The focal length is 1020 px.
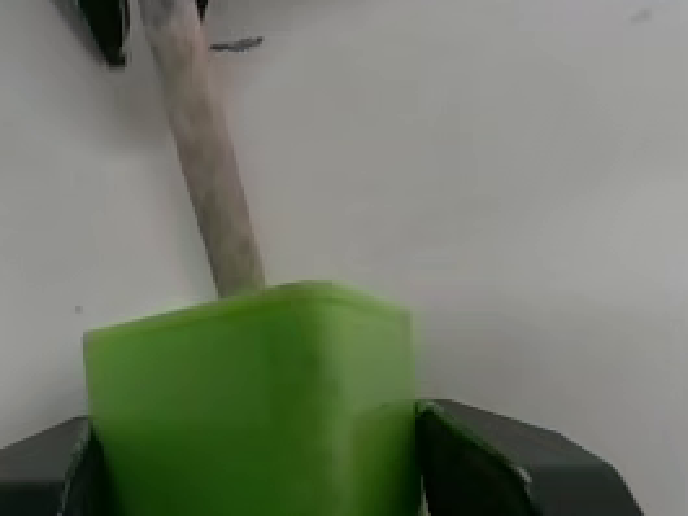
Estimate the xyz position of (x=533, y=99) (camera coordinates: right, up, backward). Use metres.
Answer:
(0.019, 0.016, -0.112)

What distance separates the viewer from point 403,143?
108mm

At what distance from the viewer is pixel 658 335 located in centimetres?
10.9

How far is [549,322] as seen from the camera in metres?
0.107

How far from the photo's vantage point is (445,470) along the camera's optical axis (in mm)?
89

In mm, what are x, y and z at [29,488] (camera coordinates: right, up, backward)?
(-23, -17, -72)

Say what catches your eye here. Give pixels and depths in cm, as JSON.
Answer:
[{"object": "light green block", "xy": [258, 470], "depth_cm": 8.3}]

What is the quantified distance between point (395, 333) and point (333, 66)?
0.101ft

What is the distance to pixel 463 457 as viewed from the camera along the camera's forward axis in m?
0.085

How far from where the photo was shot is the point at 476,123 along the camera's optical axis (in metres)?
0.110

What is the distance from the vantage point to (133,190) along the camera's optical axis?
4.16 inches

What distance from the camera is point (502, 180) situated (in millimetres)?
110

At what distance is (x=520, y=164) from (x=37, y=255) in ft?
0.166

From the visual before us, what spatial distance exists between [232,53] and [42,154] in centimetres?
2.2
